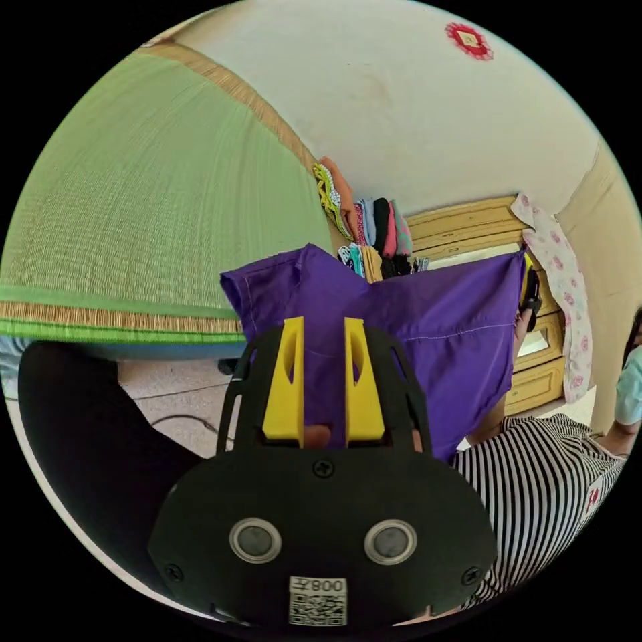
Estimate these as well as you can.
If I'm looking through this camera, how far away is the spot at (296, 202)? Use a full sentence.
The picture puts the spot at (296, 202) at a depth of 49.6 cm.
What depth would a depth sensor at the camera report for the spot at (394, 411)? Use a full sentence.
In camera coordinates, the spot at (394, 411) has a depth of 6.8 cm.
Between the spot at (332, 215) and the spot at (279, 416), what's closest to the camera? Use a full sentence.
When the spot at (332, 215) and the spot at (279, 416) are compared by distance to the camera, the closer is the spot at (279, 416).
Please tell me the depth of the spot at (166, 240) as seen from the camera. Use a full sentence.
Seen from the camera, the spot at (166, 240) lies at a depth of 18.0 cm.
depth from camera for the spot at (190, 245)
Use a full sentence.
The spot at (190, 245) has a depth from the camera of 21.1 cm.
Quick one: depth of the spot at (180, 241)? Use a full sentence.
The camera sees the spot at (180, 241) at a depth of 19.8 cm.
